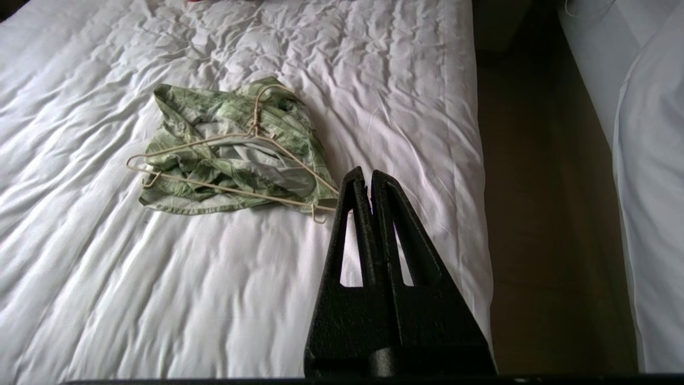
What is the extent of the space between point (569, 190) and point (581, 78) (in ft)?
1.469

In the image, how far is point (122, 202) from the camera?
575 mm

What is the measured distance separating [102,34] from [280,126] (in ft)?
1.855

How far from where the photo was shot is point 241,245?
0.545 metres

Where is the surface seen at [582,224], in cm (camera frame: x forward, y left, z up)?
(129.7, -92.1, -12.2)

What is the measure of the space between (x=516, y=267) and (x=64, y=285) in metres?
1.244

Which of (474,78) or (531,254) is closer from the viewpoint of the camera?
(474,78)

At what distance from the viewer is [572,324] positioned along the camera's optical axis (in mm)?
1090

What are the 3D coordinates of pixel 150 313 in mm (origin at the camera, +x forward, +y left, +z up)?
(481, 269, -169)

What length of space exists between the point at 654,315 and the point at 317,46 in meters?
0.992

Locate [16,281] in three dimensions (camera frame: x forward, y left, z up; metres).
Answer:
(0.491, 0.468, -0.128)

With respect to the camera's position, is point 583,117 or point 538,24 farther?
point 538,24

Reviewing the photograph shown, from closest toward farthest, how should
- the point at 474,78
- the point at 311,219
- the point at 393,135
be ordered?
the point at 311,219, the point at 393,135, the point at 474,78

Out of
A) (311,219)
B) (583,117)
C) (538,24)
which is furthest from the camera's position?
(538,24)

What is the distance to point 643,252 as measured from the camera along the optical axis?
2.661 feet

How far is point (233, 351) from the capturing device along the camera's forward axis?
0.462 meters

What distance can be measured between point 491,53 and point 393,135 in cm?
142.6

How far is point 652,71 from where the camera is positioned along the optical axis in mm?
897

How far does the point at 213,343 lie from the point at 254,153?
0.301 meters

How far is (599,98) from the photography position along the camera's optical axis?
1.163 metres

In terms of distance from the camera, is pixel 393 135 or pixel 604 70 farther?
pixel 604 70

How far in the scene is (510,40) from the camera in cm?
172.9

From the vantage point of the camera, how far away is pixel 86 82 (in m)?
0.725
